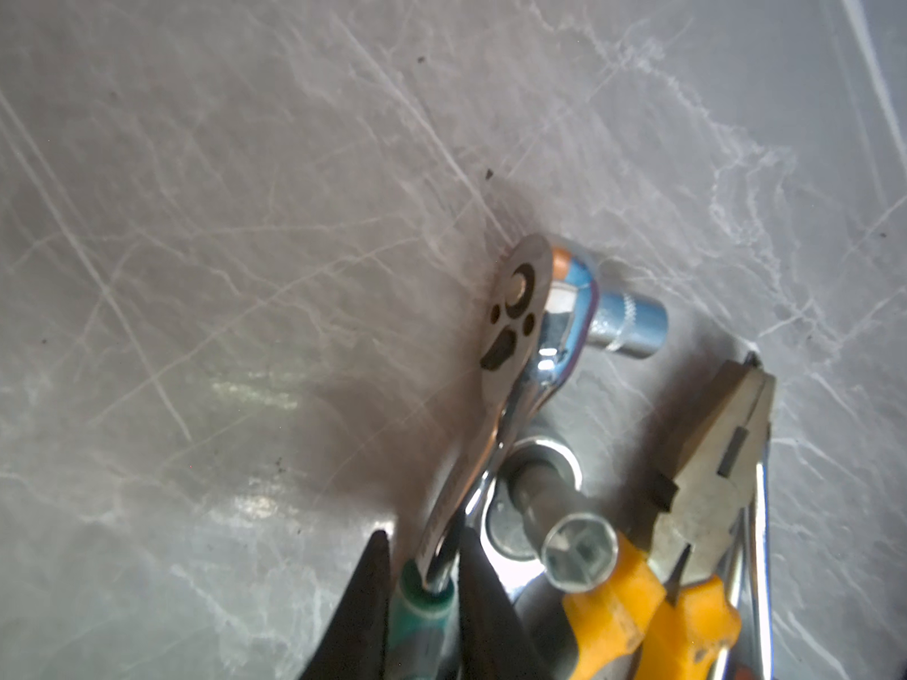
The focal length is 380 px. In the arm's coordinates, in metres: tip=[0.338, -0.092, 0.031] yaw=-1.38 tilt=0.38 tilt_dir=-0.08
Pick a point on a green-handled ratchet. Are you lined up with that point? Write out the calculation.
Green-handled ratchet: at (513, 352)
Spot straight below the gripper: (419, 537)
Gap right in the image ≈ 0.022 m
Gap up in the image ≈ 0.047 m
Image right, in the arm's axes = (cos(yaw), sin(yaw)) = (cos(-1.38), sin(-1.38)) = (0.190, -0.982)
Image up, in the arm's axes = (-sin(yaw), cos(yaw)) = (0.982, 0.190)
Move = gap right × image right + gap up × image up = 0.022 × (0.190, -0.982) + 0.047 × (0.982, 0.190) = (0.050, -0.013) m
Goal = tip + move = (0.338, -0.092) + (0.050, -0.013) = (0.388, -0.105) m
Length of the move = √(0.050² + (-0.013)²) = 0.052 m
Lined up (within 0.02 m)? 0.052 ≥ 0.02, so no
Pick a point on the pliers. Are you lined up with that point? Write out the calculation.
Pliers: at (711, 471)
Spot straight below the gripper: (419, 537)
Gap right in the image ≈ 0.079 m
Gap up in the image ≈ 0.014 m
Image right, in the arm's axes = (cos(yaw), sin(yaw)) = (cos(-1.38), sin(-1.38)) = (0.190, -0.982)
Image up, in the arm's axes = (-sin(yaw), cos(yaw)) = (0.982, 0.190)
Move = gap right × image right + gap up × image up = 0.079 × (0.190, -0.982) + 0.014 × (0.982, 0.190) = (0.029, -0.075) m
Goal = tip + move = (0.338, -0.092) + (0.029, -0.075) = (0.367, -0.167) m
Length of the move = √(0.029² + (-0.075)²) = 0.080 m
Lined up (within 0.02 m)? 0.080 ≥ 0.02, so no
